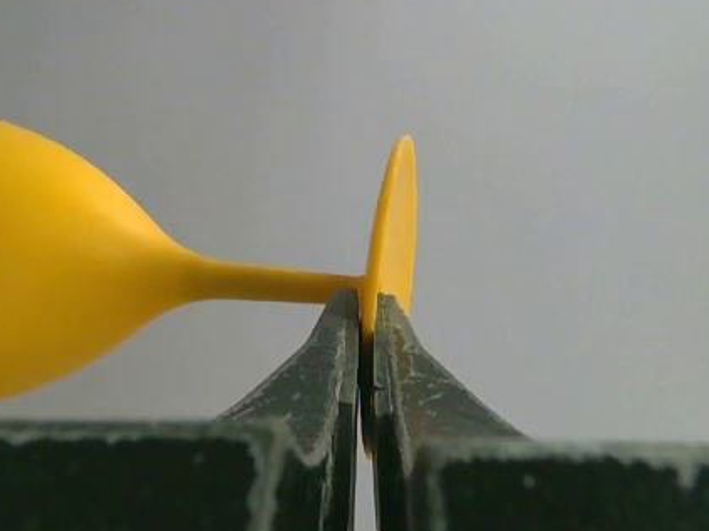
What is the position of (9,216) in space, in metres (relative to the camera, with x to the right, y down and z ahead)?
(-0.091, -0.013, 0.174)

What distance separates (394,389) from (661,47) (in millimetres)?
701

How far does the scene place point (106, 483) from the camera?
1.35 inches

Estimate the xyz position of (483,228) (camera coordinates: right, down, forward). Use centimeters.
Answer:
(13.6, -3.9, 68.9)

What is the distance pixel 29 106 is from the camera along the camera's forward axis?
0.66m

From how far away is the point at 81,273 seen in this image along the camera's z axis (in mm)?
177

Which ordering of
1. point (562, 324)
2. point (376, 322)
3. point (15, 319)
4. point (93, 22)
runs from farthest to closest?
1. point (562, 324)
2. point (93, 22)
3. point (15, 319)
4. point (376, 322)

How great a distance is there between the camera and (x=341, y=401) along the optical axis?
9.4 cm

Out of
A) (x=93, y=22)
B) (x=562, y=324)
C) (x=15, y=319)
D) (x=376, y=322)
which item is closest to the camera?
(x=376, y=322)

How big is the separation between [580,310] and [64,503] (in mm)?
735

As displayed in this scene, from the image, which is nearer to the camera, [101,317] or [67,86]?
[101,317]

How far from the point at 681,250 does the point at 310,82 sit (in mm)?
447

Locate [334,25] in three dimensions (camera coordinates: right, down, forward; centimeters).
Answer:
(-2.1, -25.0, 67.1)

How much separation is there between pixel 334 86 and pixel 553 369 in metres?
0.39

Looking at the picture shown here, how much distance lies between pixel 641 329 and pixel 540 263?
146 millimetres

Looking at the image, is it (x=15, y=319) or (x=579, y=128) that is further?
(x=579, y=128)

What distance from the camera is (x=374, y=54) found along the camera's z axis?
678mm

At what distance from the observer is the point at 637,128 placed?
2.236ft

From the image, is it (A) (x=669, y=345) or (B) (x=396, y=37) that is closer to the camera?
(B) (x=396, y=37)

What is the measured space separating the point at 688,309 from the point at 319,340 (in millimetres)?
729

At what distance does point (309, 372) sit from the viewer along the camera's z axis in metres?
0.10

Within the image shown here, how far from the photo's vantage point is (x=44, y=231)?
0.575 ft

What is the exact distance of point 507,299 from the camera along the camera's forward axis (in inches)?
27.84
